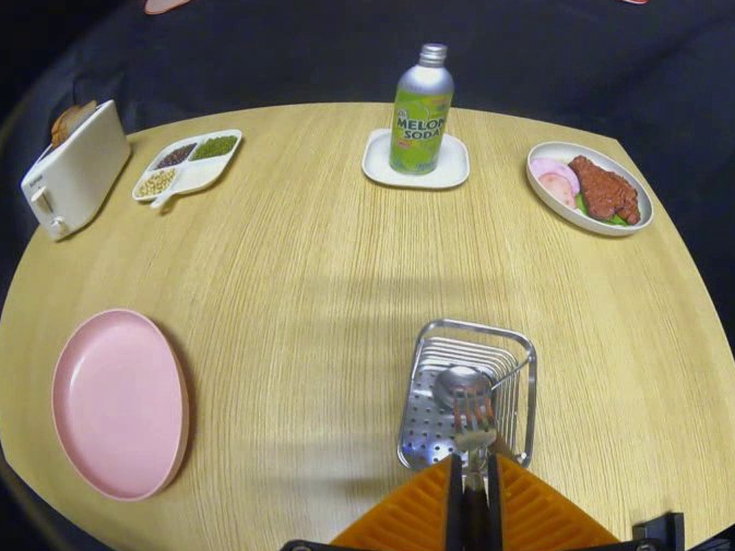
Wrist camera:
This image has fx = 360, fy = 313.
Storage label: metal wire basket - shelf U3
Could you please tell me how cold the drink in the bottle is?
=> I'm sorry, but I can't tell the drink's temperature from a photo.
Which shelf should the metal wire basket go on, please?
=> The metal wire basket should go on shelf U3.
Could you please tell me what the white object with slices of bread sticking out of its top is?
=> It is a toaster.
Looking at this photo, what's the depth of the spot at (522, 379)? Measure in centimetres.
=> about 27.8 cm
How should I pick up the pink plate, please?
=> Gently, by its rim, please.
